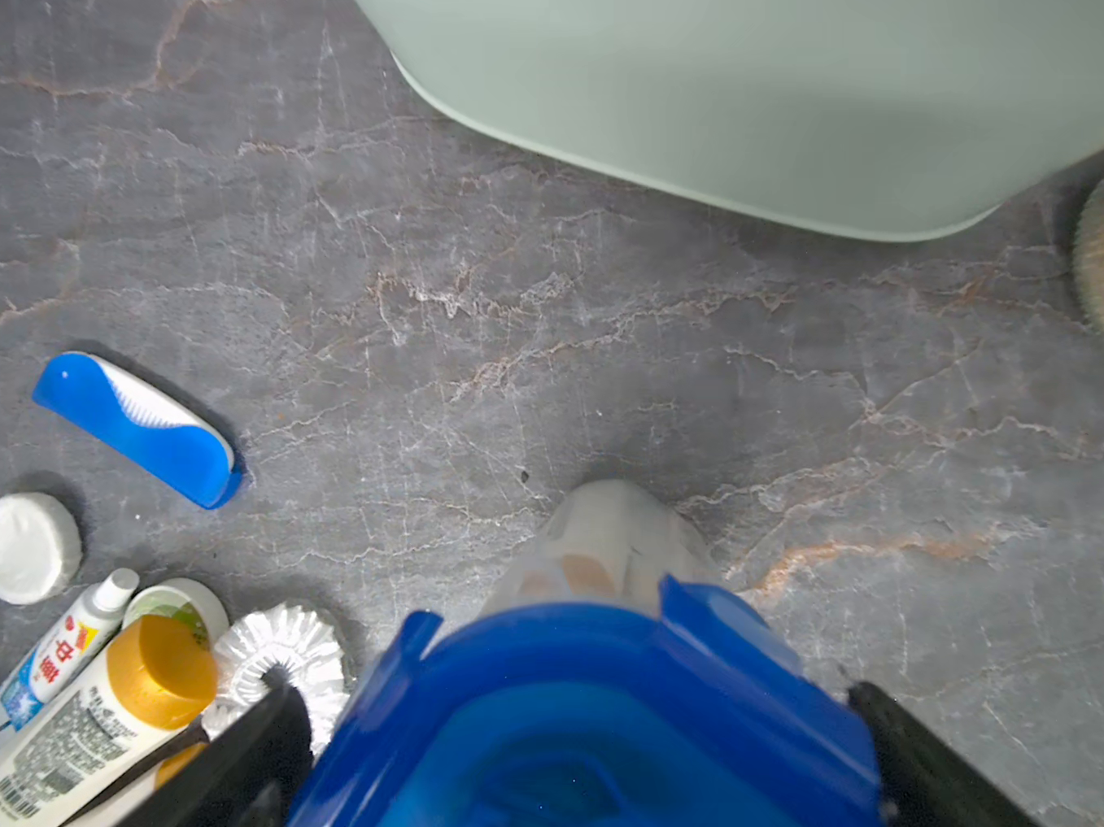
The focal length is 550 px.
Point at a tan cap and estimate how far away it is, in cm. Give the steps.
Pixel: (162, 672)
Edges: (122, 632), (201, 712)
Apparent size = √((201 − 122)² + (712 − 632)²) = 112 px
Actual size ≈ 4.1 cm
Distance = focal length × actual size ÷ apparent size = 550 × 4.1 ÷ 112 = 20.1 cm
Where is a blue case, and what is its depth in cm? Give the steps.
Pixel: (86, 390)
Edges: (47, 364), (238, 486)
Apparent size = √((238 − 47)² + (486 − 364)²) = 227 px
Actual size ≈ 9.9 cm
Distance = focal length × actual size ÷ apparent size = 550 × 9.9 ÷ 227 = 24.0 cm
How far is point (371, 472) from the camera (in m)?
0.229
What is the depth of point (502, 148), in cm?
21.8
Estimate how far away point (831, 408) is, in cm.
20.6
